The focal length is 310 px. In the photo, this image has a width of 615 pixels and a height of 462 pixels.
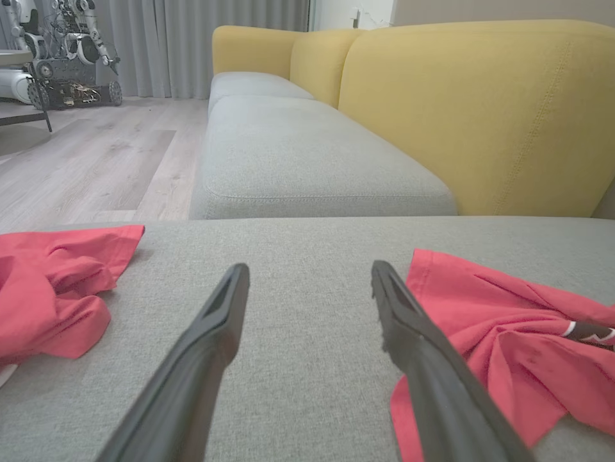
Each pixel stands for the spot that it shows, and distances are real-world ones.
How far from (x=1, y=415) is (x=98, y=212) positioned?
1128mm

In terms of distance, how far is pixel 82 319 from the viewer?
0.215 metres

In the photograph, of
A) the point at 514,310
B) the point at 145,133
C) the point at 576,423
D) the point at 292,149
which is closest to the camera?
the point at 576,423

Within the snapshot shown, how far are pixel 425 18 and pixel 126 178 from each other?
1.499 m

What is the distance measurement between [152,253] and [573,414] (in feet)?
1.226

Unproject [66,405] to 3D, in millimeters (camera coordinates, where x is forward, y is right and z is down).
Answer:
(182, -148, 107)

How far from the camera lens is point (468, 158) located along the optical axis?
27.92 inches

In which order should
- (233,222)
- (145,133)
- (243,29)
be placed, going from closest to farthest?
(233,222) → (145,133) → (243,29)

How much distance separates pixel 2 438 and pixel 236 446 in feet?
0.441

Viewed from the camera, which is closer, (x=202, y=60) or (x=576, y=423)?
(x=576, y=423)

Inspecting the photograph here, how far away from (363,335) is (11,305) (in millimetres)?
243

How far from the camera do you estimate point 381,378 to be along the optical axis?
0.212 m

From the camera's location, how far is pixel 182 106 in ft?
9.723

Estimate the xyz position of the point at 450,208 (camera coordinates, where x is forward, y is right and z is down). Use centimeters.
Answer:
(68.7, 31.3, -4.9)

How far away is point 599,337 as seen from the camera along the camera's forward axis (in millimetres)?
217

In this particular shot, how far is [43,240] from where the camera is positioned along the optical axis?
29.3 centimetres

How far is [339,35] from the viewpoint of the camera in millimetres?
1597

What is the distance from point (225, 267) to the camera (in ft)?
1.016

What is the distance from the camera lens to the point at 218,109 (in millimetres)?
1215

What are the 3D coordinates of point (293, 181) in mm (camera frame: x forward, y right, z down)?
(610, -27, -96)

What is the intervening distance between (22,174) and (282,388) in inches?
68.64

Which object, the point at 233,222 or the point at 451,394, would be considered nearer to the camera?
the point at 451,394
